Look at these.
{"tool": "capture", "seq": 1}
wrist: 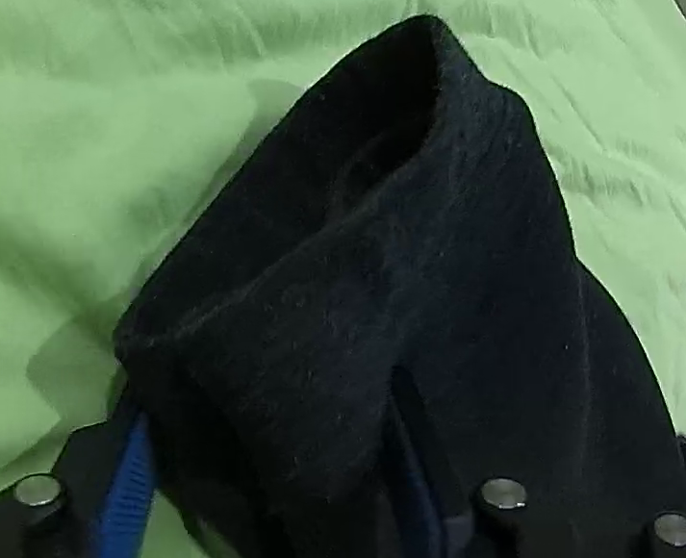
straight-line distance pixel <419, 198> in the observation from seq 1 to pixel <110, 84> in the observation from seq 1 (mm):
86
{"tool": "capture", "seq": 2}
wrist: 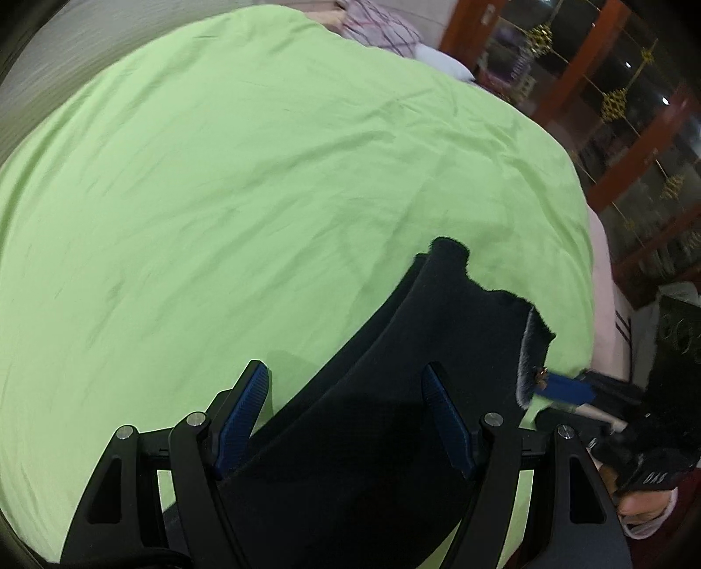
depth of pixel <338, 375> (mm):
117
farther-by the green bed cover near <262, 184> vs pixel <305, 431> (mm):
51
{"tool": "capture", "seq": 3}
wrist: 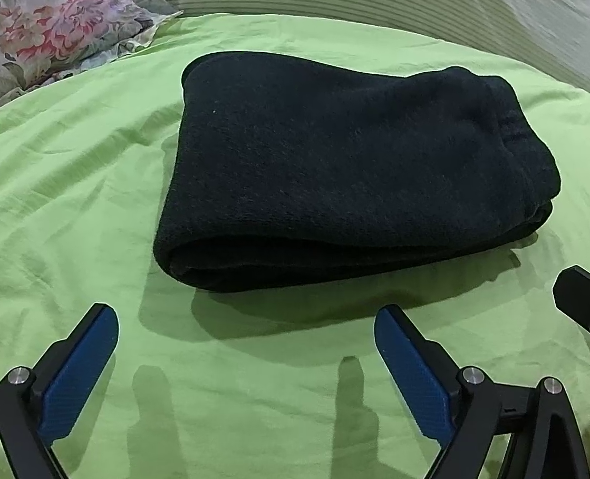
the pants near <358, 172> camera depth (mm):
152
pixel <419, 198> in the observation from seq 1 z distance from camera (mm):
133
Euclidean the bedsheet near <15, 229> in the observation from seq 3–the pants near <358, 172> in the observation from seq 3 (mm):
230
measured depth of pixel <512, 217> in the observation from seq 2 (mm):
183
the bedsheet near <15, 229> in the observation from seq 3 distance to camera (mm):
167
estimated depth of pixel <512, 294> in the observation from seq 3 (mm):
183
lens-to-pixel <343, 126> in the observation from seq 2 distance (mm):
189
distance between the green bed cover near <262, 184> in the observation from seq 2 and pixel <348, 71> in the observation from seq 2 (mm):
224
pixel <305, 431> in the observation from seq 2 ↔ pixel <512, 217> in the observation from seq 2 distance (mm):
209
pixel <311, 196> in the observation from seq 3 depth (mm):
134
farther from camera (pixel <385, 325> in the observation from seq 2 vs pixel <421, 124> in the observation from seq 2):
pixel <421, 124> in the observation from seq 2
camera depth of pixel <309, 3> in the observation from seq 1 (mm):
197
